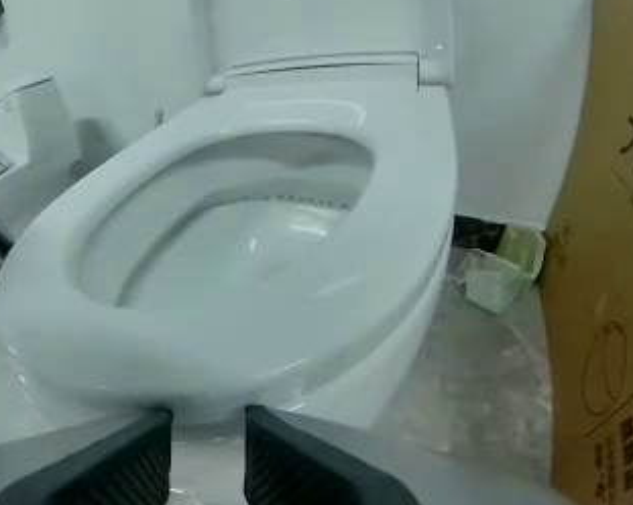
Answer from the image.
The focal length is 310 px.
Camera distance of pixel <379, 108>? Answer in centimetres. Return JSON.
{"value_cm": 34.0}
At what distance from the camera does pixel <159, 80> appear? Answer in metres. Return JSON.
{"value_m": 0.779}
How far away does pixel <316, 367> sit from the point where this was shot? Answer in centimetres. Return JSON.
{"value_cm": 11.6}
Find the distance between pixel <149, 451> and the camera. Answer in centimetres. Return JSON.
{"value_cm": 7.3}
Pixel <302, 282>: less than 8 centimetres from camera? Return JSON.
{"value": false}
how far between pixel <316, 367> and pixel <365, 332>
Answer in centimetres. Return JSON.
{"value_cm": 2.4}
